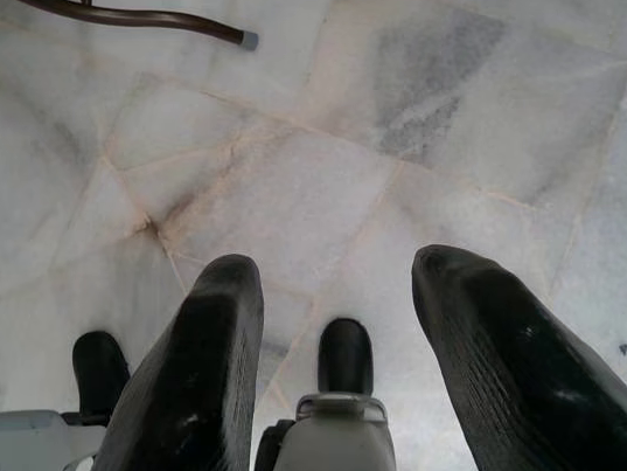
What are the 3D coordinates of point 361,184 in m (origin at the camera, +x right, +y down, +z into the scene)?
(0.068, -0.072, 0.677)

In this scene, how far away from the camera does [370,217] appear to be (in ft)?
2.201

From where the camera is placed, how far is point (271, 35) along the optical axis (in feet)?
2.341

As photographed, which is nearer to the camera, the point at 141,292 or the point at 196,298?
the point at 196,298

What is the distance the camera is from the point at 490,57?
0.689 m

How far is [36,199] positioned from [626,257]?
84.5cm

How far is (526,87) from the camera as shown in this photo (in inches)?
26.84

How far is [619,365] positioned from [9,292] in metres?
0.853

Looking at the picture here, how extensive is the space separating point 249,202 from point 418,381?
337mm

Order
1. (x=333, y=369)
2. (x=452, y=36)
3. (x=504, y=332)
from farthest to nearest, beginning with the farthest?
(x=452, y=36) > (x=333, y=369) > (x=504, y=332)

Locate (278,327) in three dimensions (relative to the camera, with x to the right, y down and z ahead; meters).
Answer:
(-0.049, 0.128, 0.662)

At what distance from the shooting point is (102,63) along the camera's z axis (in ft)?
2.384

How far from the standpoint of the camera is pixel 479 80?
68.6 centimetres

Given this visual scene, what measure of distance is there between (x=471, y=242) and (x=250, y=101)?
1.237 feet

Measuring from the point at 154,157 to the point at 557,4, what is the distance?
0.635 m

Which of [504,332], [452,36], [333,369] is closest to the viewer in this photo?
[504,332]

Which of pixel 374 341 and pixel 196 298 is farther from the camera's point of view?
pixel 374 341

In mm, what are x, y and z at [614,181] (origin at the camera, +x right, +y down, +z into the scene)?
(411, -74, 661)

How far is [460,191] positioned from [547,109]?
6.73 inches

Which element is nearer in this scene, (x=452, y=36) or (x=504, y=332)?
(x=504, y=332)

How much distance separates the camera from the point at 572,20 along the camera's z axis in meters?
0.691

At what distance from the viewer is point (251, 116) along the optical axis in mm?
699

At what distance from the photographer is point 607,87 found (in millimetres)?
677
